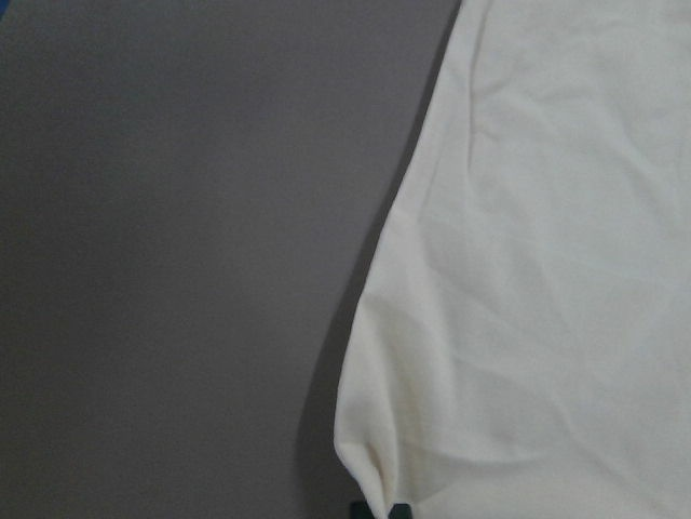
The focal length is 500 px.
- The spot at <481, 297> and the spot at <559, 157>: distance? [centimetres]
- 6 cm
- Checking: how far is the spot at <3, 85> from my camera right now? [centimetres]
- 18 cm
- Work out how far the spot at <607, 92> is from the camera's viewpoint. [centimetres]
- 19 cm
